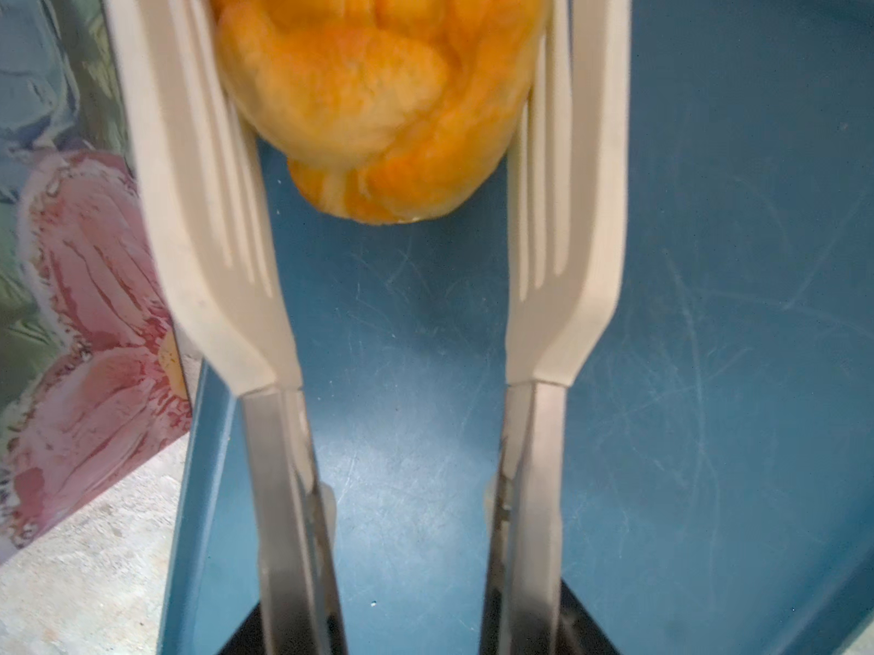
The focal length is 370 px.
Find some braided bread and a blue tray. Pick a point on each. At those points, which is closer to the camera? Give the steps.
Braided bread: pixel (383, 89), depth ≈ 6.5 cm
Blue tray: pixel (759, 462), depth ≈ 13.5 cm
Comparison: 6.5 < 13.5
Closer: braided bread
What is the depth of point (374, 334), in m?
0.140
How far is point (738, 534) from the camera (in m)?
0.143
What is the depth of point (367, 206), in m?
0.084
